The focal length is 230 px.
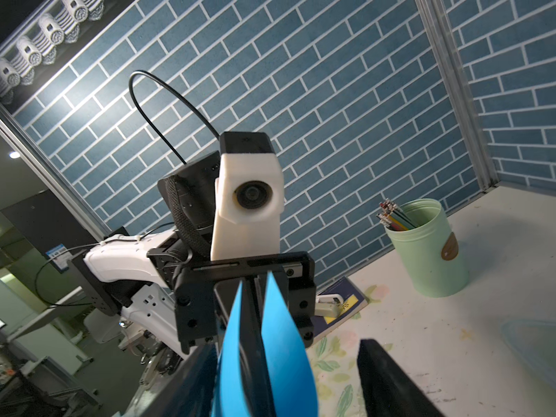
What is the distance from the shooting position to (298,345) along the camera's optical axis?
8.4 cm

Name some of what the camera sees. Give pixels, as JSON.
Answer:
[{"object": "paper", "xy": [268, 343]}]

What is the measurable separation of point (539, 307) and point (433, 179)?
1.319ft

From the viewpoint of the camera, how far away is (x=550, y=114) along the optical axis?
0.46m

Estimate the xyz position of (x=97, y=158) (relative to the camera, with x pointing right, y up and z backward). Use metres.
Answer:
(-0.480, 0.122, -0.633)

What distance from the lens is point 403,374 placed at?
0.07 m

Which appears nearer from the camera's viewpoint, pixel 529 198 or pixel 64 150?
pixel 529 198

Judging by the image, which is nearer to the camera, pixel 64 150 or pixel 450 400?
pixel 450 400

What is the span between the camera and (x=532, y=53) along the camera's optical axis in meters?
0.44

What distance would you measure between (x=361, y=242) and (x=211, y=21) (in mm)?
676

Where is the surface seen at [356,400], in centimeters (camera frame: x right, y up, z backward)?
(13.4, -30.7, -38.8)

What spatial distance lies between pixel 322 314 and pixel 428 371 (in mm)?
247

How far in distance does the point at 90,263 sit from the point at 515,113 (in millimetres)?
882

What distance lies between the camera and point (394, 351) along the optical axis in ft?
1.38

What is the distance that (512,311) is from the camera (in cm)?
36.7

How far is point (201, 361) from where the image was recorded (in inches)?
3.10

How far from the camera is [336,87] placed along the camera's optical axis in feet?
2.00

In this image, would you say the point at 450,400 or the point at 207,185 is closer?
the point at 207,185
